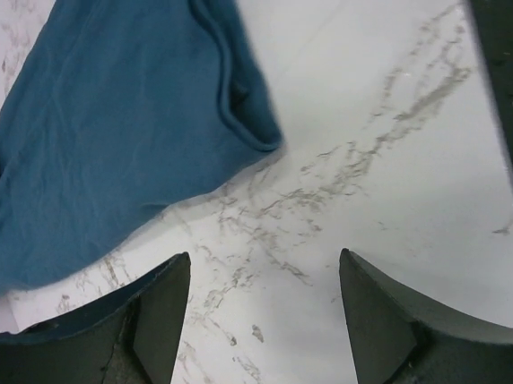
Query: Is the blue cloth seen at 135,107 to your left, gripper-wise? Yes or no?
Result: yes
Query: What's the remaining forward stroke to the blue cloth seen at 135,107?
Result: about 10.9 centimetres
